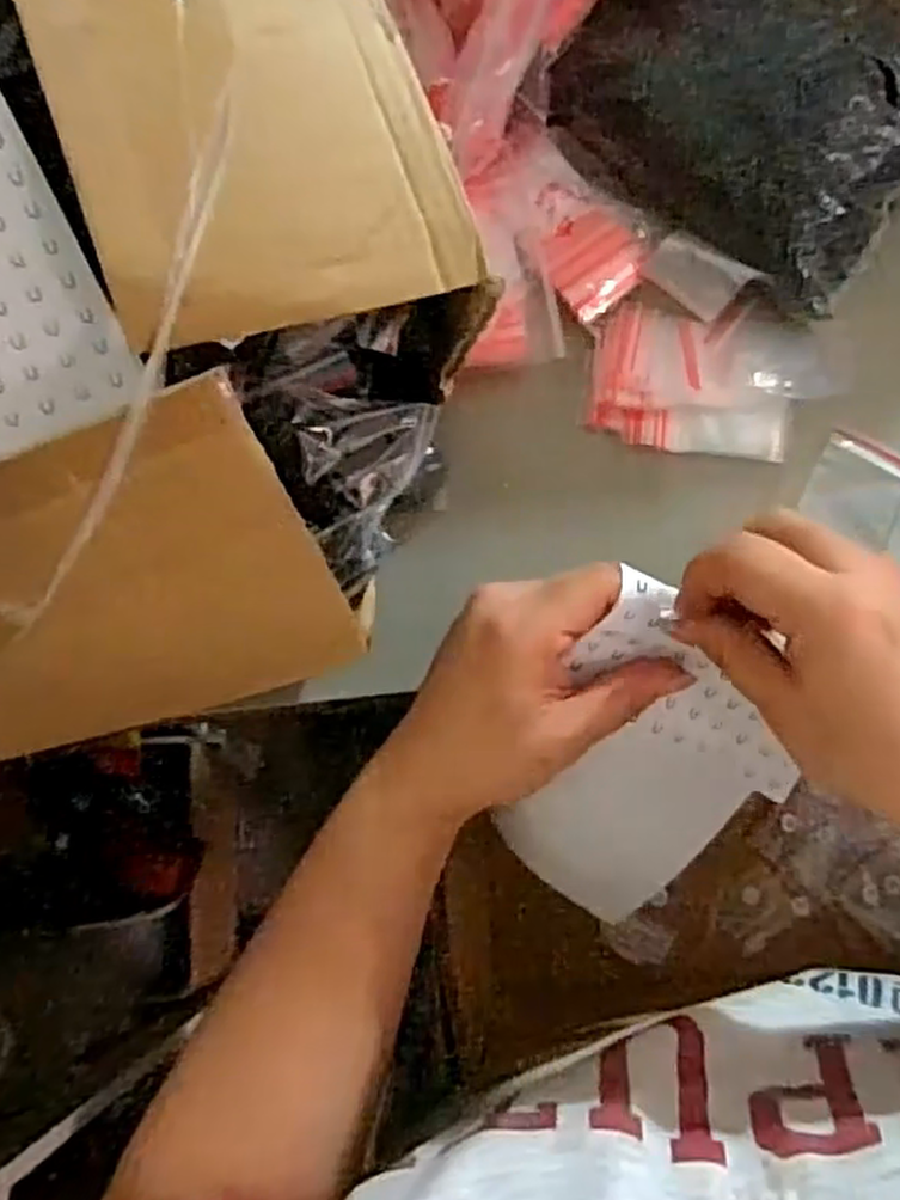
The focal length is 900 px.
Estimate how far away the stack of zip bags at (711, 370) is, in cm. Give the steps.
Opposite edges: (593, 351), (835, 387)
Real size ≈ 11.3 cm
Size in the image = √((835 - 593)² + (387 - 351)²) = 245 px
Distance = focal length · real size / size in the image = 900 · 11.3 / 245 = 41.5 cm
